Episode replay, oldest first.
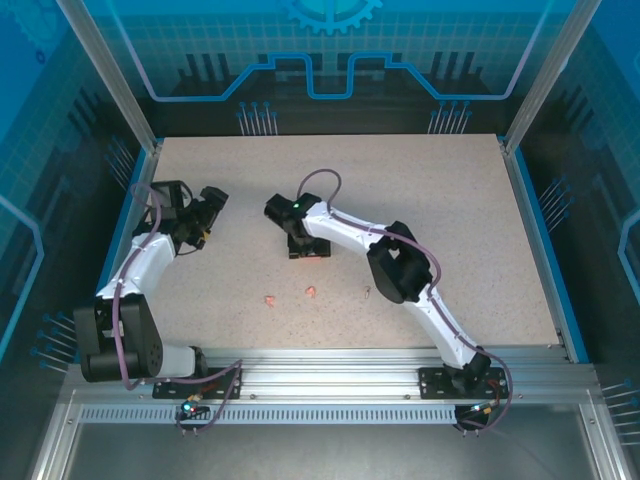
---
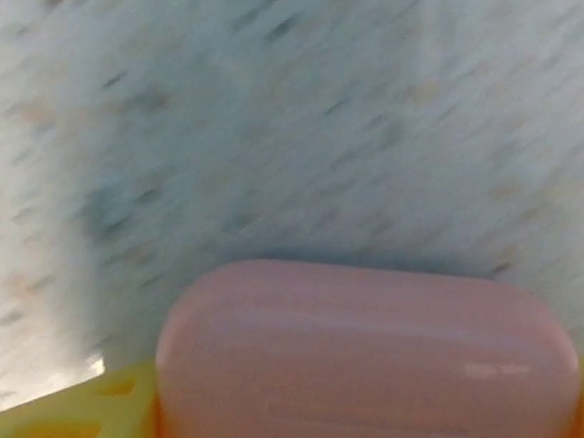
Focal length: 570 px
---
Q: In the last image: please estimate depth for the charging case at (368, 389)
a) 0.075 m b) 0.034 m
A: a
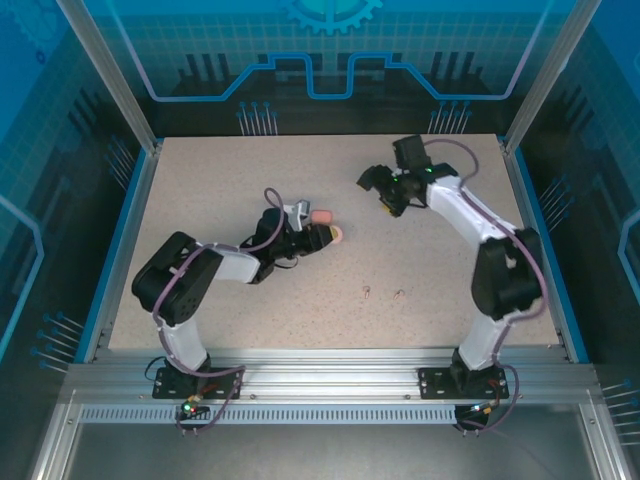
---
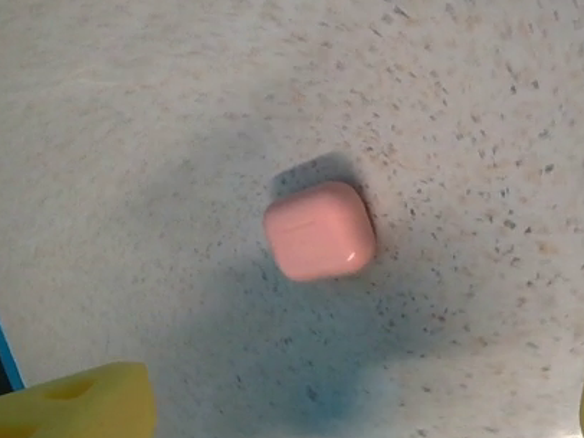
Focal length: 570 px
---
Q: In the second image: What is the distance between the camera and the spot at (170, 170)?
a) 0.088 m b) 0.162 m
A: a
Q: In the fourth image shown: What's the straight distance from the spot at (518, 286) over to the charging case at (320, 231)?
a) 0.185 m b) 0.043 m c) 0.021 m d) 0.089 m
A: d
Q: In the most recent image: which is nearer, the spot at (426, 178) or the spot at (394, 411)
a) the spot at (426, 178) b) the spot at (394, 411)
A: a
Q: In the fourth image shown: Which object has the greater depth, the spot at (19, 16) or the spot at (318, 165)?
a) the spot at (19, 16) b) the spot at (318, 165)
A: a
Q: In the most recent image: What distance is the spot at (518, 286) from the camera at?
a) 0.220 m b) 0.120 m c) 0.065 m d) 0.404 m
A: a
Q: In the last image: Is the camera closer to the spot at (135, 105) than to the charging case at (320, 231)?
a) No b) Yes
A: a
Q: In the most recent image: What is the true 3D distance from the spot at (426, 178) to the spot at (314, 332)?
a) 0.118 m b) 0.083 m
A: a
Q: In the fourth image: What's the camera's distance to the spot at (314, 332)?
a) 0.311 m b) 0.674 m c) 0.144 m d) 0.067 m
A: a
